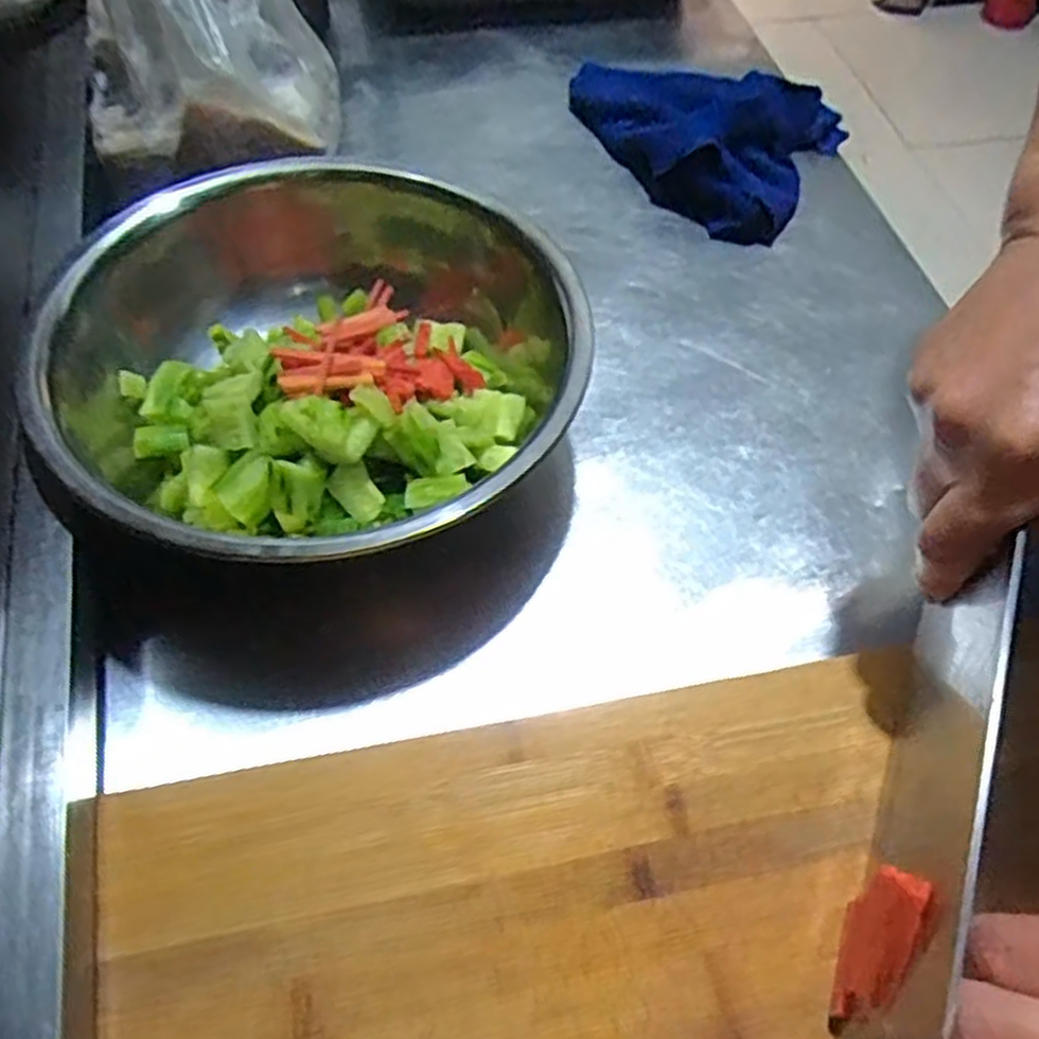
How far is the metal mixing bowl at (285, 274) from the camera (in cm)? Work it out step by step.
Opposite edges: (19, 361), (594, 361)
Real size ≈ 28.7 cm
Size in the image = 594 - 19 = 575 px
Focal length ≈ 820 px
Distance = focal length · real size / size in the image = 820 · 28.7 / 575 = 40.9 cm
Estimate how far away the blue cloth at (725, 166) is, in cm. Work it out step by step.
Opposite edges: (577, 119), (846, 131)
Real size ≈ 19.0 cm
Size in the image = √((846 - 577)² + (131 - 119)²) = 269 px
Distance = focal length · real size / size in the image = 820 · 19.0 / 269 = 57.9 cm
